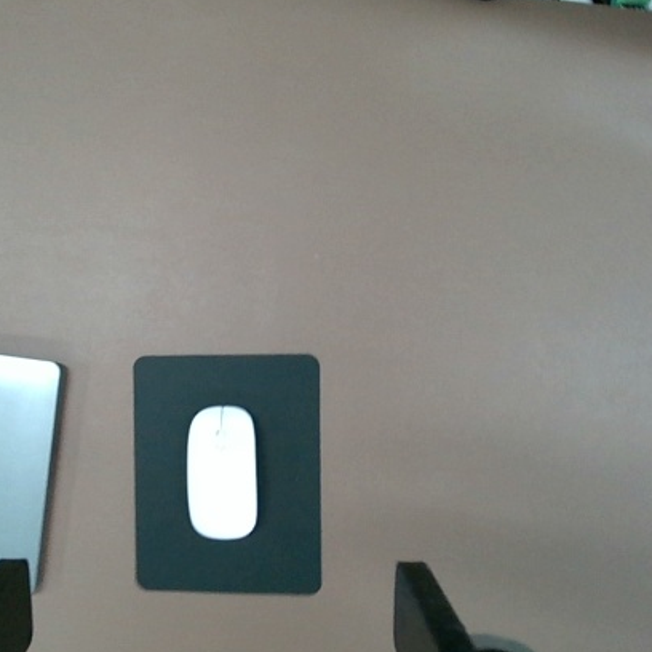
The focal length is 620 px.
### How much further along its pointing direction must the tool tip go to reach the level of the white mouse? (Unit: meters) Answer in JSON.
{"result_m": 0.351}

